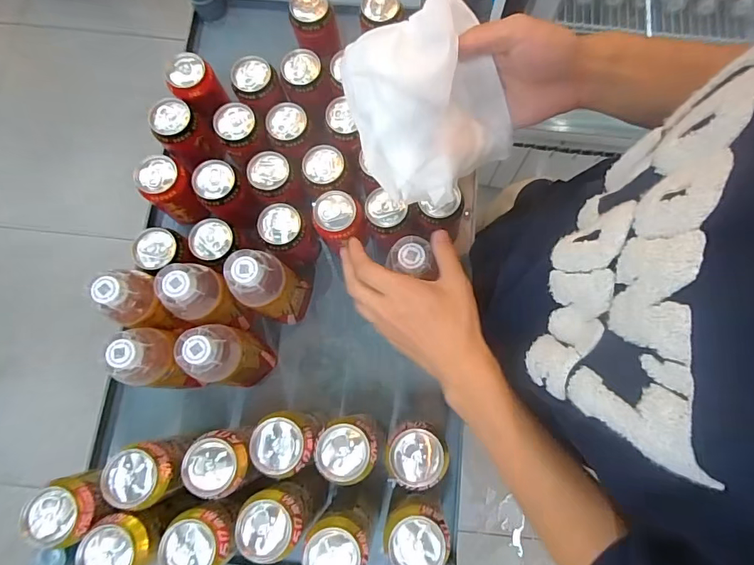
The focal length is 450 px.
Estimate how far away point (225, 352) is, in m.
0.515
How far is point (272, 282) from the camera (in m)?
0.538
